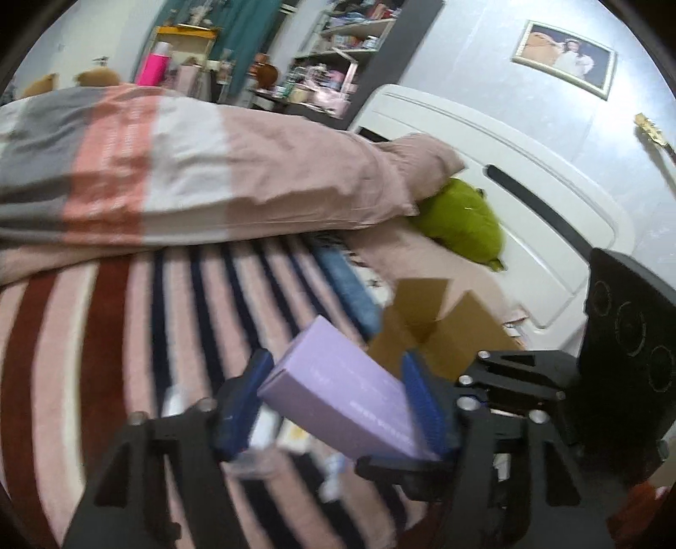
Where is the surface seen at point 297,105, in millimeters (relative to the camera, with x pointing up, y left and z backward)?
(1010, 214, -1188)

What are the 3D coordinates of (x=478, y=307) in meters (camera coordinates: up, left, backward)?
(-0.033, -0.216, -0.350)

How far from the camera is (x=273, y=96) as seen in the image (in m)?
1.47

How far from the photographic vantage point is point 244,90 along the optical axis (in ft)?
6.56

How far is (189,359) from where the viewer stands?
286mm

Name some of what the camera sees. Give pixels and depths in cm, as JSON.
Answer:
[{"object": "green plush", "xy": [461, 224], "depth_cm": 68.8}, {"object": "white headboard", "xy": [528, 190], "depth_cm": 66.6}, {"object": "purple box", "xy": [338, 397], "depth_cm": 8.7}, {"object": "open cardboard box", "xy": [444, 334], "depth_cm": 38.9}, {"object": "folded duvet", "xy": [169, 169], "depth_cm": 35.3}]

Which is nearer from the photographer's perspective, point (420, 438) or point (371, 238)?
point (420, 438)

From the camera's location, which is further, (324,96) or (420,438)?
(324,96)

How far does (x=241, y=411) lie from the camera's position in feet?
0.25

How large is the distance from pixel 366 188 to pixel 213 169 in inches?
13.59

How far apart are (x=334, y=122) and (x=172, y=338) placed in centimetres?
146.5

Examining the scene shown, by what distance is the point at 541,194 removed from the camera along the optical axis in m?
0.63

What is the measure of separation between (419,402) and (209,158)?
1.603 feet

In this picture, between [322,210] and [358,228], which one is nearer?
[322,210]

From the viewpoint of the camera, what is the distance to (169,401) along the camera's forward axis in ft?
0.72

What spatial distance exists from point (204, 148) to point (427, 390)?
1.650ft

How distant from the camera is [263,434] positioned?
0.25m

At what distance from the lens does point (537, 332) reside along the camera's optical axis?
638 mm
